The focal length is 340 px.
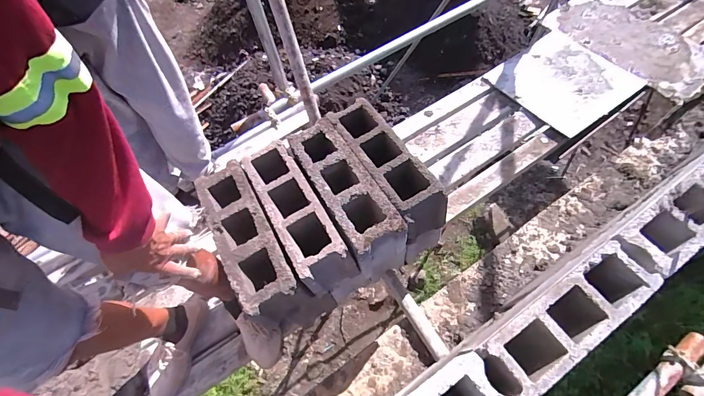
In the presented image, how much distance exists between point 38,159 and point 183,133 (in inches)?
31.45

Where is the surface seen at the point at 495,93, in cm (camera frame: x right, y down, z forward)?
(65.9, -47.9, 156.5)

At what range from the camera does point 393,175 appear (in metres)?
0.884

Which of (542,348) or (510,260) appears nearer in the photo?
(542,348)

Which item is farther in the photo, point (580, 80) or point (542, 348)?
point (580, 80)

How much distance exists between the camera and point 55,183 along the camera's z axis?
1.315ft

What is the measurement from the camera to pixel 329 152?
95.8cm

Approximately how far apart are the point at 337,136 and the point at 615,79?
56.90 inches

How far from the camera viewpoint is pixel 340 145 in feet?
3.132

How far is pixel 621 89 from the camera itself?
1536 mm

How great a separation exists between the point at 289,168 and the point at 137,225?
0.464 meters

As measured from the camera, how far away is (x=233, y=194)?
0.922 meters

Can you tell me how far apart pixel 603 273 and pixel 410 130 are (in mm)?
979

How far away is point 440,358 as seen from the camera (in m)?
1.086

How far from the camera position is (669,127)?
5.197ft

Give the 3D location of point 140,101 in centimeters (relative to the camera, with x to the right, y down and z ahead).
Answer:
(-58.7, -26.8, 94.9)

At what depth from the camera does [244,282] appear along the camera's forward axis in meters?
0.791

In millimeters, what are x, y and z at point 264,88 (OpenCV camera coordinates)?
(-462, -577, 1800)

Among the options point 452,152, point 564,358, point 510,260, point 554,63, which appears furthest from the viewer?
point 554,63

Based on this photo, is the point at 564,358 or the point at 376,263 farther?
the point at 376,263

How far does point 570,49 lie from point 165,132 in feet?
5.986

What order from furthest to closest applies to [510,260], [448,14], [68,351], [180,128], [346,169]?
[448,14]
[510,260]
[180,128]
[346,169]
[68,351]

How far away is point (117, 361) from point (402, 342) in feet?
3.021
